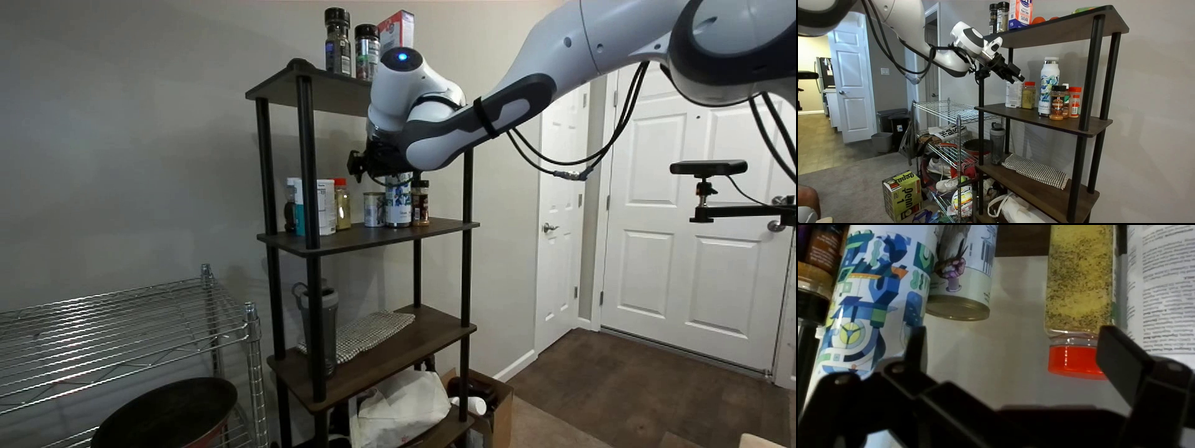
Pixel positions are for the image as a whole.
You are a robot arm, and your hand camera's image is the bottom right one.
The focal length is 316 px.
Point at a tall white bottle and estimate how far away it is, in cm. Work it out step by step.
Location: (884, 252)
Edges: (838, 270), (928, 292)
Span in pixels = √((928 − 838)² + (292 − 270)²) = 93 px
Real span ≈ 7.1 cm
Depth = focal length × real span / span in pixels = 316 × 7.1 / 93 = 24.1 cm
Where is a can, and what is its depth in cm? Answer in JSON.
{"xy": [971, 257], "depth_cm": 29.3}
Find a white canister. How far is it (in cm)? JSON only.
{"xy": [1179, 261], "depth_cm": 20.5}
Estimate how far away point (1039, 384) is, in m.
0.462
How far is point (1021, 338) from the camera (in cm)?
48.8
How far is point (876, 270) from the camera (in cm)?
23.5
